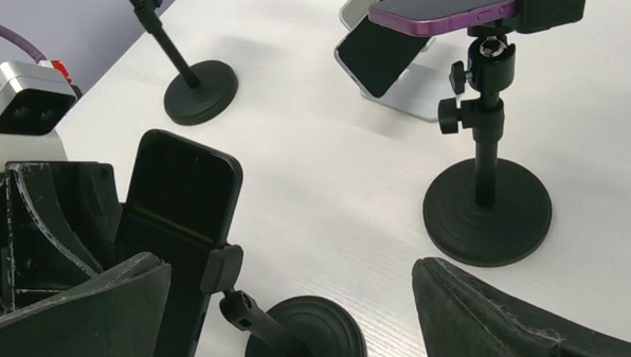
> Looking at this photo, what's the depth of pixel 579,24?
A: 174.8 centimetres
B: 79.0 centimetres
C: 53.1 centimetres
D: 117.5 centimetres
C
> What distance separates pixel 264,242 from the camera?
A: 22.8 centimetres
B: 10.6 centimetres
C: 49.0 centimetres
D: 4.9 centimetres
C
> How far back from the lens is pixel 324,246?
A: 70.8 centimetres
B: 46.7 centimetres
B
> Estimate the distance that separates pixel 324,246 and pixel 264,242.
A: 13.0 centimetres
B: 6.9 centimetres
B
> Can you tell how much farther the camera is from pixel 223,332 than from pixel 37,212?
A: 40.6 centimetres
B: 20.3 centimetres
B
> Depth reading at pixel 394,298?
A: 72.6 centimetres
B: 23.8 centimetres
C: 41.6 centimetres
C
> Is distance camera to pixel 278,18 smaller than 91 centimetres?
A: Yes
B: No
A
